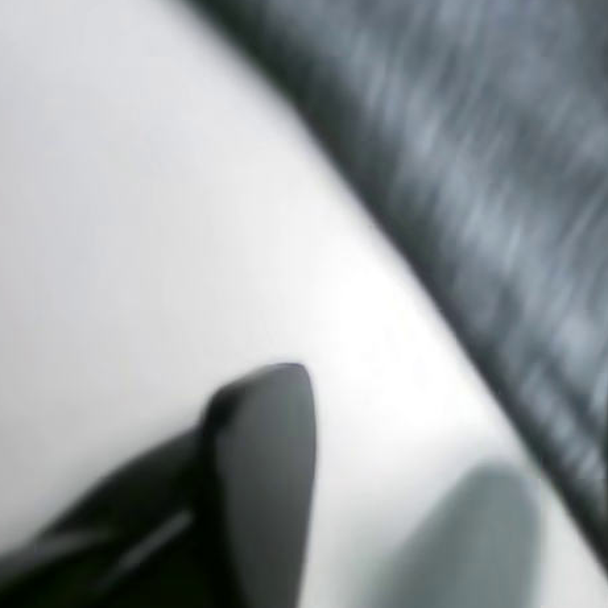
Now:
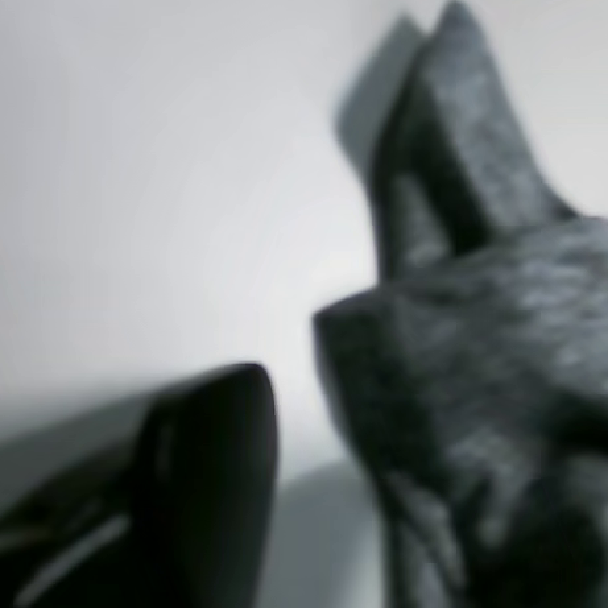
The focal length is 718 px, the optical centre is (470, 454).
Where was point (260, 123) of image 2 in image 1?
out of view
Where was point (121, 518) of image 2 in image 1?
on the gripper
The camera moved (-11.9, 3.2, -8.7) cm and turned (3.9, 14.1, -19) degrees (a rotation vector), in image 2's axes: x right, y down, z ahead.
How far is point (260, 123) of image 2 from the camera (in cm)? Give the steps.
In image 1: out of view, so can't triangulate
Depth by eye ≈ 12.6 cm
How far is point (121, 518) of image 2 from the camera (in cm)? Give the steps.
In image 1: it moves with the camera, so can't triangulate
Depth by eye ≈ 7.2 cm
